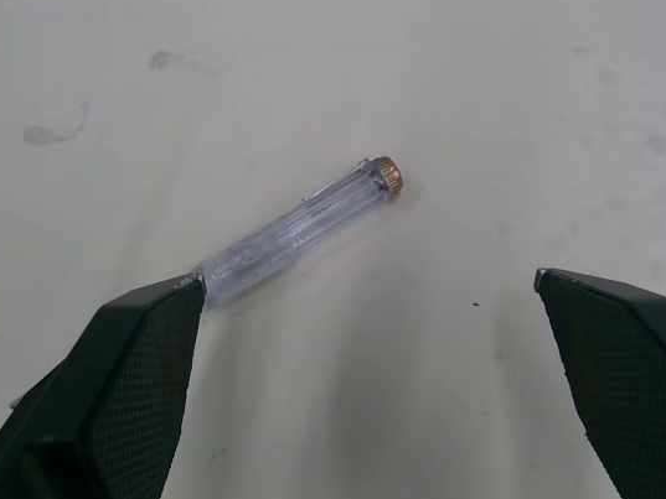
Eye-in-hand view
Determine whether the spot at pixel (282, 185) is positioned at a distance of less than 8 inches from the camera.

Yep

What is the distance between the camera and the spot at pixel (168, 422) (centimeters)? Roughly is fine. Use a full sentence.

Measured from the camera, the spot at pixel (168, 422) is 8 centimeters away.

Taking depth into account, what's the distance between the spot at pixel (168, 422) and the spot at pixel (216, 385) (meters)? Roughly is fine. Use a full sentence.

Between the spot at pixel (168, 422) and the spot at pixel (216, 385), the distance is 0.06 meters.

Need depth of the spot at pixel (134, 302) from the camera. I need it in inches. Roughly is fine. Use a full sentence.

In camera coordinates, the spot at pixel (134, 302) has a depth of 3 inches.

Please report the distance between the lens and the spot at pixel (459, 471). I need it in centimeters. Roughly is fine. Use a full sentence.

Along the camera's viewing axis, the spot at pixel (459, 471) is 12 centimeters out.

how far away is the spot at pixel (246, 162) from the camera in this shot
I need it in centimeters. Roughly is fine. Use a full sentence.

The spot at pixel (246, 162) appears at a camera distance of 17 centimeters.

